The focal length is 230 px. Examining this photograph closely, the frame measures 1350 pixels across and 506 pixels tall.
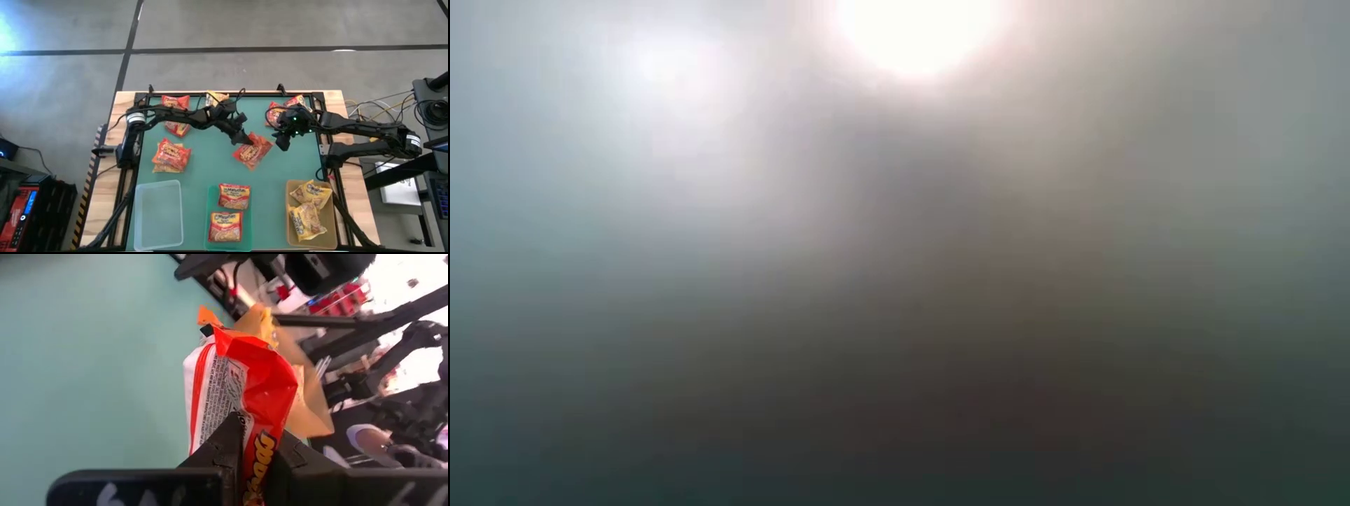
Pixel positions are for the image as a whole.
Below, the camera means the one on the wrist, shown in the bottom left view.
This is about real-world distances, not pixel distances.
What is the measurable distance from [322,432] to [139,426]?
1.162ft

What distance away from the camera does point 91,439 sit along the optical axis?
0.561 ft

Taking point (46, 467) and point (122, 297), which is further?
point (122, 297)

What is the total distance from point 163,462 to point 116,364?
102 mm

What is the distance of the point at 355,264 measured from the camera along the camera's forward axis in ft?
0.441

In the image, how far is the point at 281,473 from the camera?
2.43 inches

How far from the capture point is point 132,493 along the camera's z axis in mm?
36

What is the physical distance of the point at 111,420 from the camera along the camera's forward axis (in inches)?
7.43

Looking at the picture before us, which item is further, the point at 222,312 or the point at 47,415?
the point at 222,312

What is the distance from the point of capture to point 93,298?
0.220 meters

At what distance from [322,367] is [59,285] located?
1.758 feet

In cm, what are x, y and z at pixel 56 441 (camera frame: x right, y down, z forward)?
(-11.6, 4.0, 15.3)

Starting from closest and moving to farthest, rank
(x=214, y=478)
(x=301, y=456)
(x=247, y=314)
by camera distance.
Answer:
1. (x=214, y=478)
2. (x=301, y=456)
3. (x=247, y=314)

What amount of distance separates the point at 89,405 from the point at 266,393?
0.161 m

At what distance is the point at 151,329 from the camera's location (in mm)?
267

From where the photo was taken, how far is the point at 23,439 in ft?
0.461

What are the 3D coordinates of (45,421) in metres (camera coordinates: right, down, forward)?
(-0.123, 0.027, 0.153)

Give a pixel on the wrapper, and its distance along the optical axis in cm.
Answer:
[262, 411], 7.4 cm
